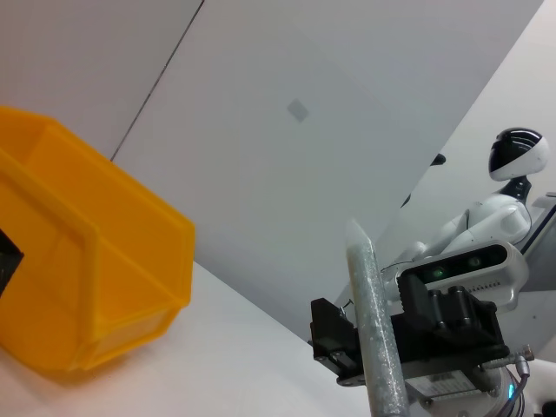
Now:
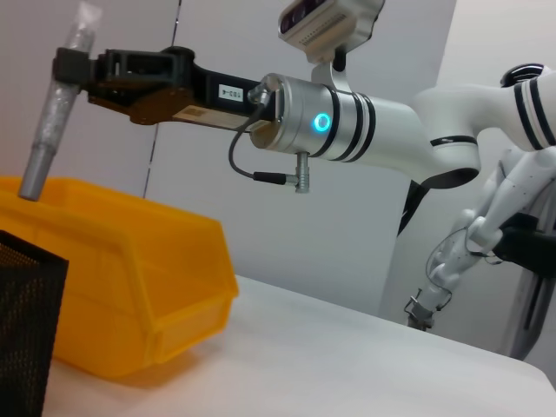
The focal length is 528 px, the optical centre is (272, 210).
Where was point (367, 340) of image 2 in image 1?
[296, 374]
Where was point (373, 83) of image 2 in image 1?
[388, 117]
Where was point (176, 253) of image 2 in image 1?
[139, 240]
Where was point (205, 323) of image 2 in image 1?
[145, 329]
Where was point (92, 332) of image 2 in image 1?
[25, 312]
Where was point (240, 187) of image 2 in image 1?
[222, 170]
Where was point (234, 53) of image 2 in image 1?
[263, 35]
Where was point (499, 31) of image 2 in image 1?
[513, 86]
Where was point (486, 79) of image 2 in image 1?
[484, 127]
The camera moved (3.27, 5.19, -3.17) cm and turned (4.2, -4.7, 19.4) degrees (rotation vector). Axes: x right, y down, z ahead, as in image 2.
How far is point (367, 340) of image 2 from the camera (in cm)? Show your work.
In image 1: (296, 374)
Lens distortion: small
With the camera's turn undone = (296, 374) rotated by (-4.2, 4.7, -19.4) degrees = (402, 393)
Disparity in y = 393 − 340 = 53 px
Pixels from centre = 393 − 210 = 183 px
Depth = (focal length × move down − pixels from centre × move ahead) ÷ disparity = (528 × 5.19 − 183 × (-3.17)) ÷ 53 = (2740.32 − (-580.11)) ÷ 53 = 3320.43 ÷ 53 = 62.6 cm
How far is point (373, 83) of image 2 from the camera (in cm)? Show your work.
In image 1: (388, 117)
Lens distortion: small
With the camera's turn undone = (388, 117) rotated by (-4.2, 4.7, -19.4) degrees = (400, 114)
Disparity in y = 114 − 83 = 31 px
Pixels from centre = 114 − 210 = -96 px
Depth = (focal length × move down − pixels from centre × move ahead) ÷ disparity = (528 × 5.19 − (-96) × (-3.17)) ÷ 31 = (2740.32 − 304.32) ÷ 31 = 2436 ÷ 31 = 78.6 cm
